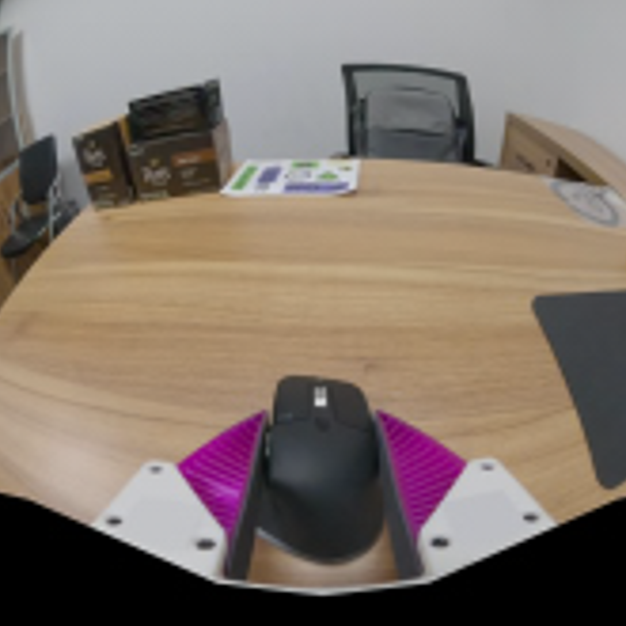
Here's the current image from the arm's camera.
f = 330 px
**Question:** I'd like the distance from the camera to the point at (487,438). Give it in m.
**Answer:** around 0.192 metres

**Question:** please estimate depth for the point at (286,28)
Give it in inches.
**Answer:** around 43.3 inches

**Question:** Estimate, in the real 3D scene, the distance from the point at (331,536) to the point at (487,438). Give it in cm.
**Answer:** around 13.0 centimetres

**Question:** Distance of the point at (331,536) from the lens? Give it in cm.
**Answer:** around 12.3 centimetres

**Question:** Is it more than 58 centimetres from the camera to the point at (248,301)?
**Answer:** nope

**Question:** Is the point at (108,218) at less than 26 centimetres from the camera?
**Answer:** nope

